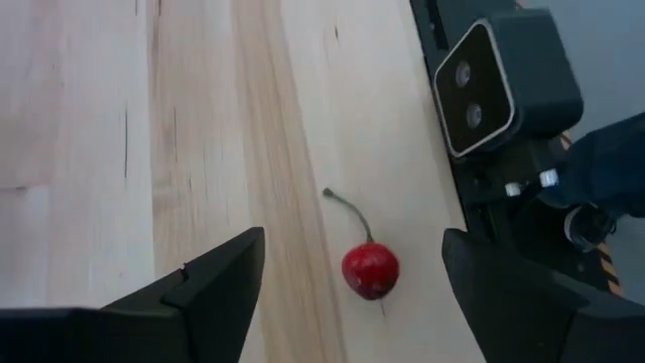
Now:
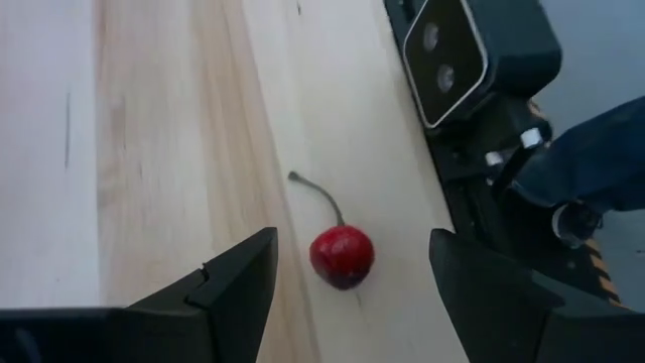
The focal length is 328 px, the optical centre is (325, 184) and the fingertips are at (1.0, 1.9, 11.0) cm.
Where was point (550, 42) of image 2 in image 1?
[574, 92]
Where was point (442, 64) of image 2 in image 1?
[472, 101]
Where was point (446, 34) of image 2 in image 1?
[478, 76]
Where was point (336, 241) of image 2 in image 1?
[365, 256]
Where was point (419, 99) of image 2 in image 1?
[447, 129]
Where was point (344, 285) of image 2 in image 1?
[371, 296]
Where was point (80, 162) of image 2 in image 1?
[136, 172]
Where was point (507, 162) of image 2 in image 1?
[525, 187]
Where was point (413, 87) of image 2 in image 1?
[442, 117]
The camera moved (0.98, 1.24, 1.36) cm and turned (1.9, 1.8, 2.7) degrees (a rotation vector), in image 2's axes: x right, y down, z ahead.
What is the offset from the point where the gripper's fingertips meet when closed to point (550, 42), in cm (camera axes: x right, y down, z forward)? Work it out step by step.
Same point in image 1: (574, 92)
Lens distortion: small
Corrected for the turn = (574, 92) rotated by (-1.9, -1.8, -2.7) degrees = (552, 95)
Shift in y = 95 - 42 = 53 px
Pixels from centre = 95 - 184 = -89 px
Depth = (focal length × move down - pixels from centre × move ahead) / shift = (328 × 1.24 - (-89) × 1.36) / 53 = (406.72 - (-121.04)) / 53 = 527.76 / 53 = 10.0 cm
Right of the camera ≈ 7.0 cm
Down from the camera ≈ -4.4 cm
From the fingertips = (right, down, depth) - fingertips = (7.0, -4.4, 10.0) - (1.0, 1.9, 11.0) = (6.0, -6.3, -1.0) cm
Between the fingers? no
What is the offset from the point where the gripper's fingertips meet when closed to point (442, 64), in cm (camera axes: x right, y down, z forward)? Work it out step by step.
Same point in image 1: (472, 101)
Lens distortion: small
Corrected for the turn = (472, 101) rotated by (-1.9, -1.8, -2.7) degrees = (455, 107)
Shift in y = 107 - 64 = 43 px
Pixels from centre = 107 - 184 = -77 px
Depth = (focal length × move down - pixels from centre × move ahead) / shift = (328 × 1.24 - (-77) × 1.36) / 43 = (406.72 - (-104.72)) / 43 = 511.44 / 43 = 11.9 cm
Right of the camera = (x - centre x) × depth / focal length = (442 - 325) × 11.9 / 328 = 4.2 cm
Down from the camera = (y - centre y) × depth / focal length = (64 - 184) × 11.9 / 328 = -4.4 cm
From the fingertips = (right, down, depth) - fingertips = (4.2, -4.4, 11.9) - (1.0, 1.9, 11.0) = (3.2, -6.3, 0.9) cm
Between the fingers? no
